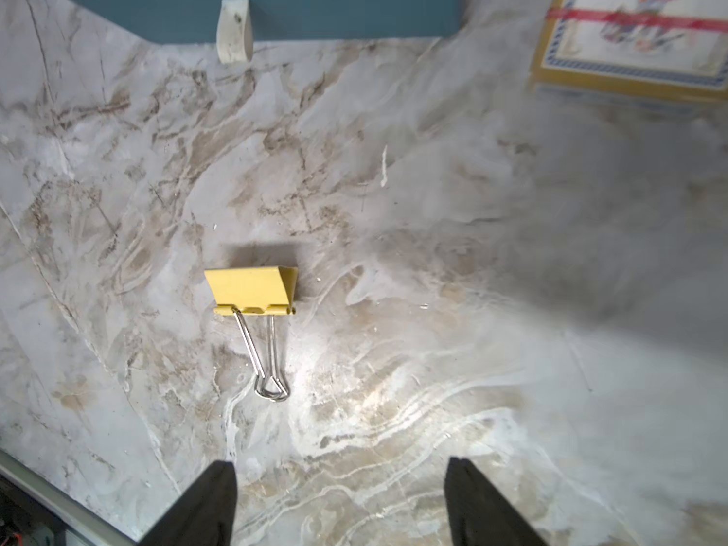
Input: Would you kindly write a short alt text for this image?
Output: A gripper's view of a yellow binder clip, with a blue-teal object and a patterned box at the top edge.
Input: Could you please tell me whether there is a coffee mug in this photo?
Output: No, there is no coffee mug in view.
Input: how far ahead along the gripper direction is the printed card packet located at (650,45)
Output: Approx. 0.064 metres.
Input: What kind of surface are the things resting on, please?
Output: A grey and brown marble-patterned surface
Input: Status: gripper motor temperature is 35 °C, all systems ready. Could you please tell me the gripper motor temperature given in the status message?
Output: 35 °C
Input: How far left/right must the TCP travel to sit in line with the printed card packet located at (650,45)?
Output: Right 0.098 metres.
